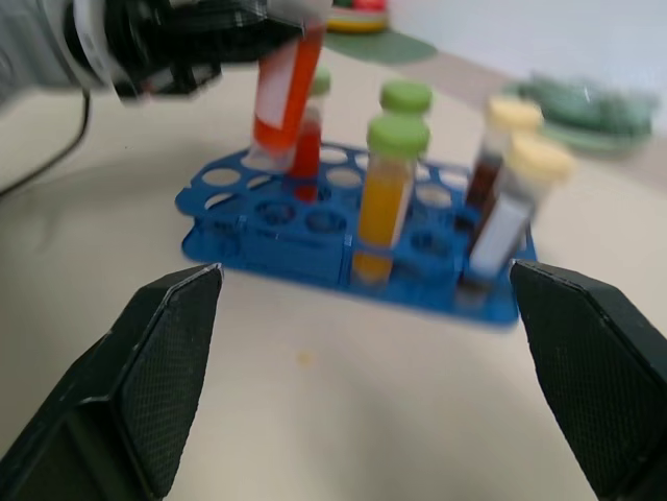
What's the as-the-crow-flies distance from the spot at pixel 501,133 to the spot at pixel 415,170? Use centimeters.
7.0 cm
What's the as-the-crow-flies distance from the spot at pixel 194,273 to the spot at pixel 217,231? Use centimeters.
21.0 cm
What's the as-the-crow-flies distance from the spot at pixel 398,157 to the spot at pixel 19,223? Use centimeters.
28.6 cm
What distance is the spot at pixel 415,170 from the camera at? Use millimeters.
238 mm
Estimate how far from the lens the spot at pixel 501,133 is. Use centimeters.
26.0 cm
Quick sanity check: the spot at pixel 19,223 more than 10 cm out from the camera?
yes
